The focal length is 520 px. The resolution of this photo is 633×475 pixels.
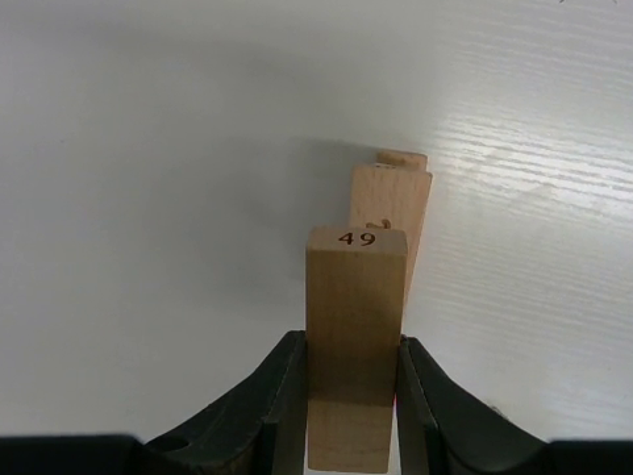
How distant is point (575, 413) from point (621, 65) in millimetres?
186

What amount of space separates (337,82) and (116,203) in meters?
0.138

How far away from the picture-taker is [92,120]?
288 mm

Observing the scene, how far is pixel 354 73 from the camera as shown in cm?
25.9

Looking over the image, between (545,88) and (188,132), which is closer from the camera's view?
(545,88)

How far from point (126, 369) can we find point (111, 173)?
0.117 m

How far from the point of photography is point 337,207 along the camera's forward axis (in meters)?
0.274

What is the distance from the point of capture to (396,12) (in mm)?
250

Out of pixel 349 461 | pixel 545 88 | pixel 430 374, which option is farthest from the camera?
pixel 545 88

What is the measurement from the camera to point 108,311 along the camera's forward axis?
311 mm

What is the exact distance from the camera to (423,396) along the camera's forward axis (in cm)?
9.3

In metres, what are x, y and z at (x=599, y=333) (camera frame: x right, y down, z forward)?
(0.152, 0.052, 0.264)

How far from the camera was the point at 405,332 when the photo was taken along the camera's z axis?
0.927 ft

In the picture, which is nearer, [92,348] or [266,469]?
[266,469]

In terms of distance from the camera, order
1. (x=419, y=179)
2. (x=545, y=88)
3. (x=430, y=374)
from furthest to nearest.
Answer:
(x=545, y=88), (x=419, y=179), (x=430, y=374)

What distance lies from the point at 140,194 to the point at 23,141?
0.229 ft

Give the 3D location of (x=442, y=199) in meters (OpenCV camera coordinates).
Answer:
(0.065, -0.020, 0.264)

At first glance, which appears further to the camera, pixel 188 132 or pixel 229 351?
pixel 229 351

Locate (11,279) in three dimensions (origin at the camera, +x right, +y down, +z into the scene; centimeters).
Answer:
(-17.9, 2.5, 31.7)

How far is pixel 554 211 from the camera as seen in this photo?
25.6 cm

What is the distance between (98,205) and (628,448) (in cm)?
30.3

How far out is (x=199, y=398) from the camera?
1.026ft

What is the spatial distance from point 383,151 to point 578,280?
0.123 m
